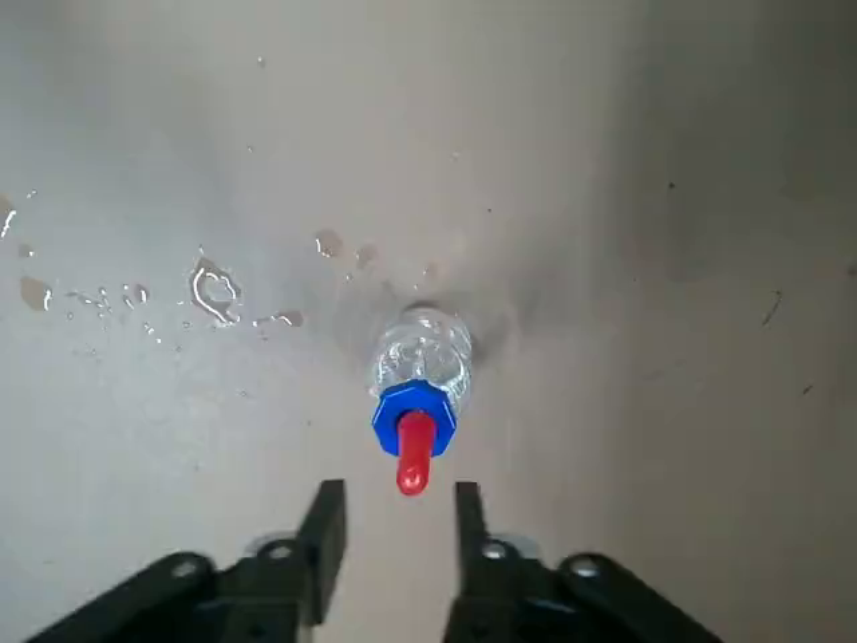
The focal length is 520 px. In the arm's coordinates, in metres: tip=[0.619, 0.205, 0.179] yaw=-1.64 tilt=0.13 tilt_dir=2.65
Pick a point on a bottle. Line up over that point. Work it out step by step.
Bottle: pixel (421, 374)
Going straight down, the gripper lands at: (414, 439)
Gap right in the picture ≈ 0.000 m
Gap up in the picture ≈ 0.012 m
Picture right, in the arm's axes = (cos(yaw), sin(yaw)) = (cos(-1.64), sin(-1.64)) = (-0.069, -0.998)
Picture up, in the arm's axes = (-sin(yaw), cos(yaw)) = (0.998, -0.069)
Move = gap right × picture right + gap up × picture up = 0.000 × (-0.069, -0.998) + 0.012 × (0.998, -0.069) = (0.012, -0.001) m
New position = tip + move = (0.619, 0.205) + (0.012, -0.001) = (0.631, 0.204) m
Length of the move = √(0.012² + (-0.001)²) = 0.012 m
Lined up already (within 0.02 m)? 0.012 < 0.02, so yes
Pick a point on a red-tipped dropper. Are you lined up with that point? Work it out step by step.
Red-tipped dropper: pixel (418, 429)
Going straight down, the gripper lands at: (414, 439)
Gap right in the picture ≈ 0.001 m
Gap up in the picture ≈ -0.001 m
Picture right, in the arm's axes = (cos(yaw), sin(yaw)) = (cos(-1.64), sin(-1.64)) = (-0.069, -0.998)
Picture up, in the arm's axes = (-sin(yaw), cos(yaw)) = (0.998, -0.069)
Move = gap right × picture right + gap up × picture up = 0.001 × (-0.069, -0.998) + (-0.001) × (0.998, -0.069) = (-0.001, -0.001) m
New position = tip + move = (0.619, 0.205) + (-0.001, -0.001) = (0.618, 0.204) m
Length of the move = √((-0.001)² + (-0.001)²) = 0.001 m
Lined up (within 0.02 m)? 0.001 < 0.02, so yes
